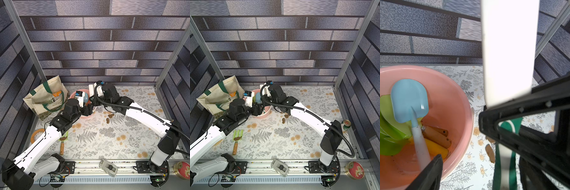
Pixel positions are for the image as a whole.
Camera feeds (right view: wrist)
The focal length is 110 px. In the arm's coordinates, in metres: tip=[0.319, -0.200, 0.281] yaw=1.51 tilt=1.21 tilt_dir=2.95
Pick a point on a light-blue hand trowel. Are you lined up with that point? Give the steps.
Light-blue hand trowel: pixel (409, 99)
Spot straight below the gripper: (479, 158)
Error right in the image ≈ -0.116 m
Error up in the image ≈ 0.122 m
Image right, in the arm's axes = (cos(yaw), sin(yaw)) = (cos(1.51), sin(1.51)) = (0.061, 0.998)
Image up, in the arm's axes = (-sin(yaw), cos(yaw)) = (-0.998, 0.061)
Move = error right × image right + error up × image up = -0.116 × (0.061, 0.998) + 0.122 × (-0.998, 0.061) = (-0.129, -0.108) m
Target = tip + move = (0.319, -0.200) + (-0.129, -0.108) = (0.190, -0.308) m
Distance to move = √((-0.129)² + (-0.108)²) = 0.168 m
Lined up (within 0.02 m)? 0.168 ≥ 0.02, so no
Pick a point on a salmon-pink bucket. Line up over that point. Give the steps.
Salmon-pink bucket: pixel (461, 94)
Spot straight below the gripper: (479, 158)
Error right in the image ≈ -0.016 m
Error up in the image ≈ 0.132 m
Image right, in the arm's axes = (cos(yaw), sin(yaw)) = (cos(1.51), sin(1.51)) = (0.061, 0.998)
Image up, in the arm's axes = (-sin(yaw), cos(yaw)) = (-0.998, 0.061)
Move = error right × image right + error up × image up = -0.016 × (0.061, 0.998) + 0.132 × (-0.998, 0.061) = (-0.133, -0.008) m
Target = tip + move = (0.319, -0.200) + (-0.133, -0.008) = (0.186, -0.208) m
Distance to move = √((-0.133)² + (-0.008)²) = 0.133 m
Lined up before the move (within 0.02 m)? 0.133 ≥ 0.02, so no
